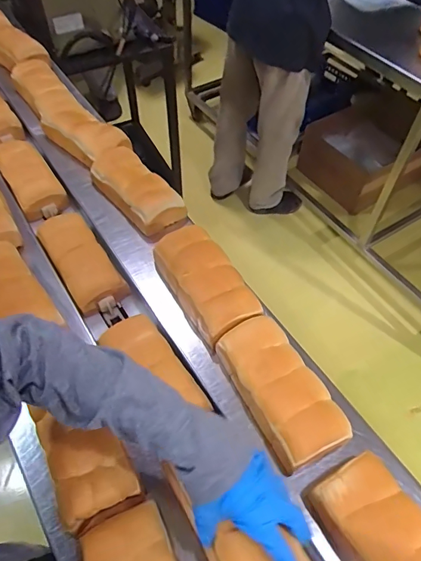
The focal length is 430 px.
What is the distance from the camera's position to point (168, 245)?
681 millimetres

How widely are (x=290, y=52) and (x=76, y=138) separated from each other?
34.68 inches

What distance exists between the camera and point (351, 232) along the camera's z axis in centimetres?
194.2

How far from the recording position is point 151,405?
391 millimetres

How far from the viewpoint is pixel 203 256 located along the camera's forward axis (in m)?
0.653

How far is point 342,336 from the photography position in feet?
5.777

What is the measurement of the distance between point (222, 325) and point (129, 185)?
32.0cm

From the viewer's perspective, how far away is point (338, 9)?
1569mm

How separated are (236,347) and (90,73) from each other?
1.051 meters

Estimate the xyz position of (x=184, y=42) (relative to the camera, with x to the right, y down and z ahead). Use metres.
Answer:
(-0.156, -1.433, 2.600)

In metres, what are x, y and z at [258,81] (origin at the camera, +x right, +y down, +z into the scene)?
(0.165, -0.686, 1.494)

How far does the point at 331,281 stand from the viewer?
6.383ft

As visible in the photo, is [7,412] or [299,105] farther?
[299,105]

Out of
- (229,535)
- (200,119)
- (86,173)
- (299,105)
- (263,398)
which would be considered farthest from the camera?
(200,119)

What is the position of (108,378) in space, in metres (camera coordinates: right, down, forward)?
(-0.094, 0.090, 0.394)

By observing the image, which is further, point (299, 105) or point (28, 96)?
point (299, 105)

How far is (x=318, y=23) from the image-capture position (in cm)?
130.9

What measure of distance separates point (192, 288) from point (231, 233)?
4.821ft

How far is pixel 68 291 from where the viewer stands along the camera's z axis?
70.5cm

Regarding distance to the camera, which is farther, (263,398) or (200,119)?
(200,119)

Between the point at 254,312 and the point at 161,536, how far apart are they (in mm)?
302

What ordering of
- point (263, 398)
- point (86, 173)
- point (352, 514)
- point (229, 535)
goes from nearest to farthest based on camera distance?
point (229, 535) < point (352, 514) < point (263, 398) < point (86, 173)
